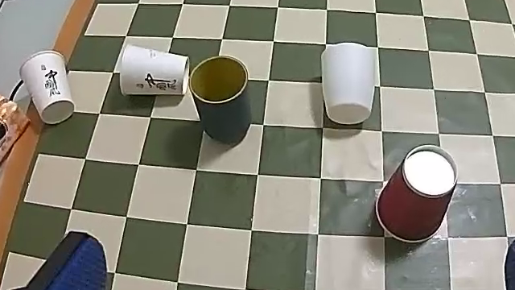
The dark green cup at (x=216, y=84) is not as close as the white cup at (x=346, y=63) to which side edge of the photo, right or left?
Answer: right
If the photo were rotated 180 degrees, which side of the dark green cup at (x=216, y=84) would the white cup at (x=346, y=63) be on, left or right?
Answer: left
